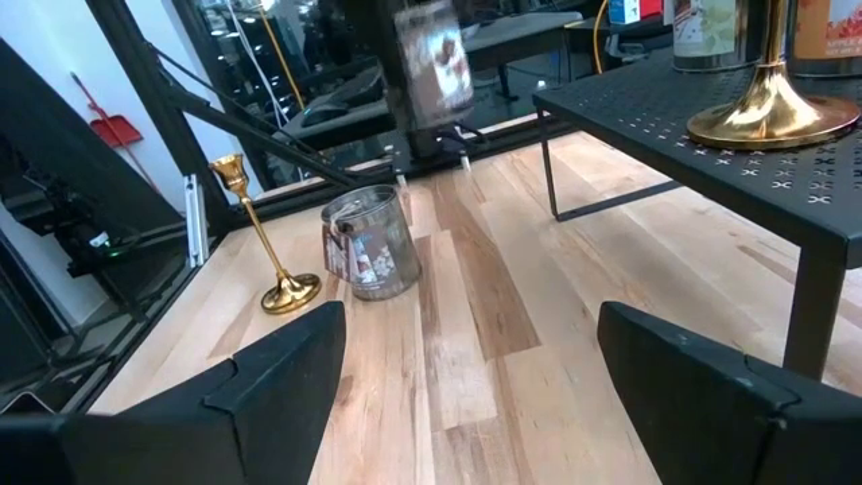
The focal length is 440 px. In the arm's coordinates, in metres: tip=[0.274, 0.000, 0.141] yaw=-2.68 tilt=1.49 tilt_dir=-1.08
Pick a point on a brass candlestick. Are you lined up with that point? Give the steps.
Brass candlestick: at (294, 291)
Going straight down, the gripper lands: below the picture
Error right in the picture ≈ -0.212 m
Error up in the picture ≈ 0.308 m
Picture right, in the arm's axes = (cos(yaw), sin(yaw)) = (cos(-2.68), sin(-2.68)) = (-0.895, -0.445)
Picture up, in the arm's axes = (-sin(yaw), cos(yaw)) = (0.445, -0.895)
Move = error right · picture right + error up · picture up = -0.212 · (-0.895, -0.445) + 0.308 · (0.445, -0.895) = (0.327, -0.181) m
Target = tip + move = (0.274, 0.000) + (0.327, -0.181) = (0.601, -0.181) m
Distance to move = √(0.327² + (-0.181)²) = 0.374 m
Lined up (within 0.02 m)? 0.374 ≥ 0.02, so no
